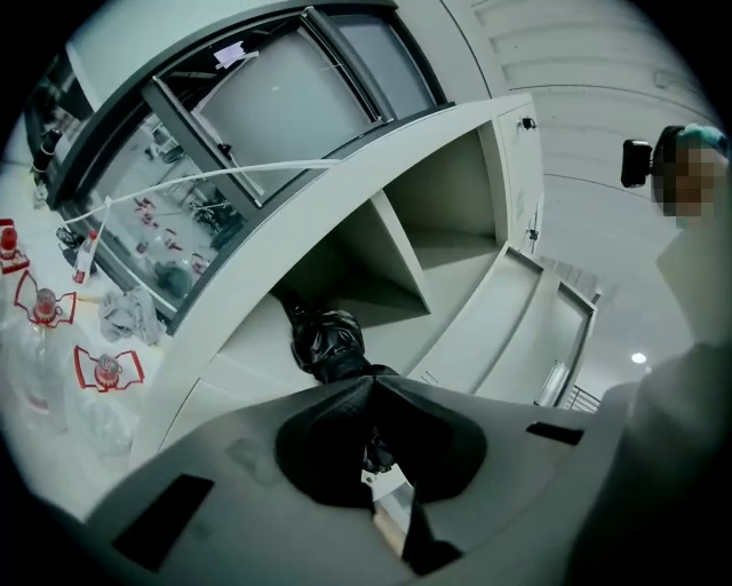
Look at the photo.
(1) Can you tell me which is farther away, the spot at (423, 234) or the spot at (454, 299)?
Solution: the spot at (423, 234)
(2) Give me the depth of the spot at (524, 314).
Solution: 9.7 inches
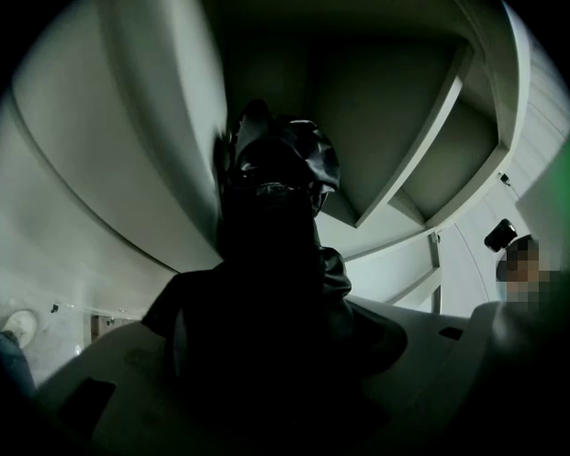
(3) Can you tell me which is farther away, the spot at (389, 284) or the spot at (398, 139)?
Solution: the spot at (389, 284)
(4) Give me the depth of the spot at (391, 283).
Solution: 7.7 inches
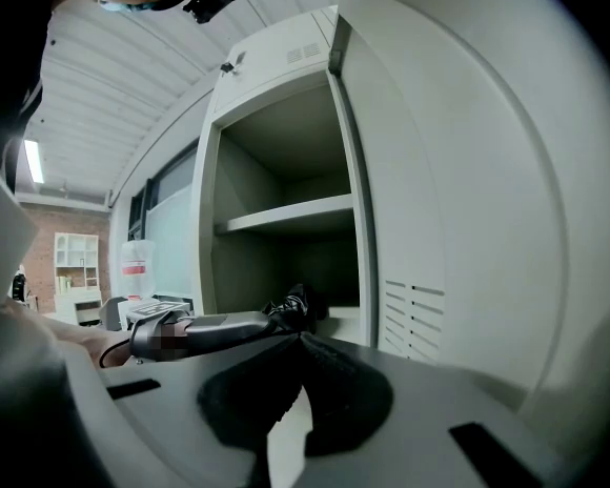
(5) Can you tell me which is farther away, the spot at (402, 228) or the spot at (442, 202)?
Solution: the spot at (402, 228)
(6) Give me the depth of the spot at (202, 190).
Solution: 9.6 inches
